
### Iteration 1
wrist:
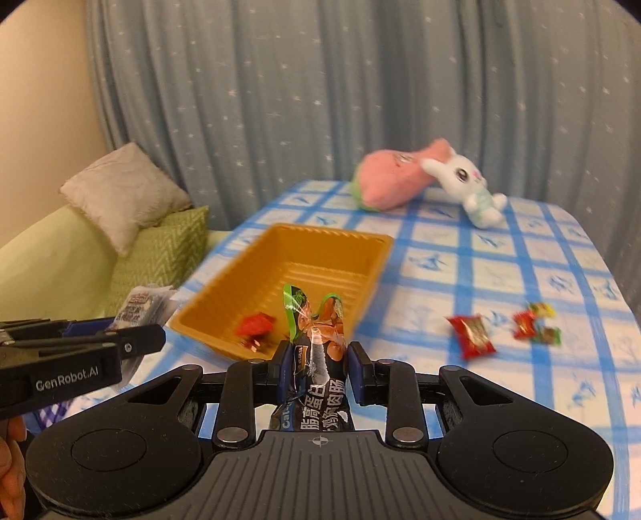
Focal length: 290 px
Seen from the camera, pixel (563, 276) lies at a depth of 0.399 m.

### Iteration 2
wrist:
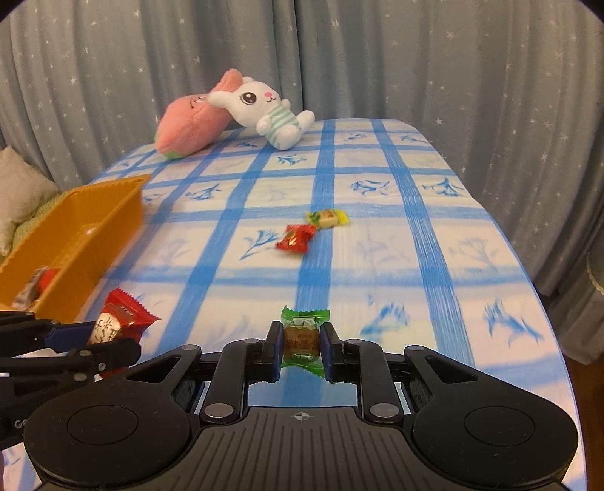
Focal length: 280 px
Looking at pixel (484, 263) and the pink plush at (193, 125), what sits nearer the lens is pixel (484, 263).
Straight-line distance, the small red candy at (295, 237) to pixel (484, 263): 0.203 m.
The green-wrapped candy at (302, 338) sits 0.130 m from the camera.
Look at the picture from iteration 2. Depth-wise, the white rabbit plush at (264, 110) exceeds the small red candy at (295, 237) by 0.167 m.
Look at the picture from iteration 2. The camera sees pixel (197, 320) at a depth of 0.238 m.
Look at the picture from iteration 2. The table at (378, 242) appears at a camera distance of 0.293 m.
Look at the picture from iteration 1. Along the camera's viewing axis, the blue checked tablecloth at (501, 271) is 0.437 m out.
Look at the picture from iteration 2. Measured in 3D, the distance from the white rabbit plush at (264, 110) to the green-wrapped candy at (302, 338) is 0.457 m.
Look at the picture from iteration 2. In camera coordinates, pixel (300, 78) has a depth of 0.633 m.
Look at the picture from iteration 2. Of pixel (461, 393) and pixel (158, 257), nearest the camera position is pixel (461, 393).
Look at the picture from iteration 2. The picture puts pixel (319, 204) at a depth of 0.352 m.
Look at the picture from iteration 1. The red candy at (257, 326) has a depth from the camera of 0.364 m.
